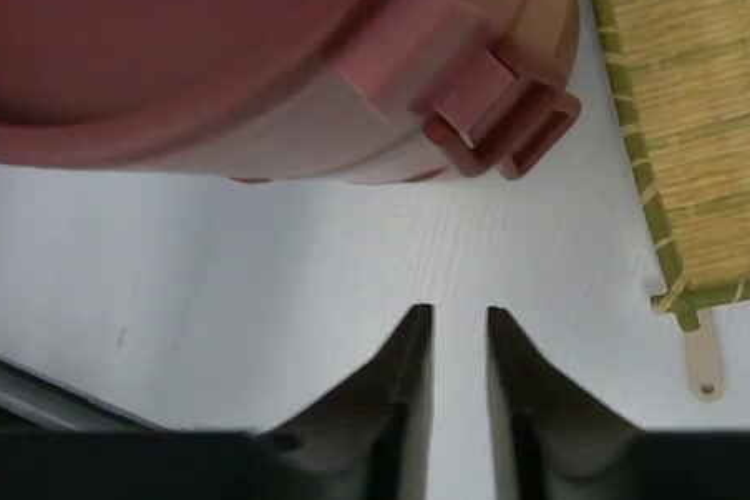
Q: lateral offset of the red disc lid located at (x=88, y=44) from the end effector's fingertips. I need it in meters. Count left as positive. 0.062
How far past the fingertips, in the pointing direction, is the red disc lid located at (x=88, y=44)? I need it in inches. 0.6
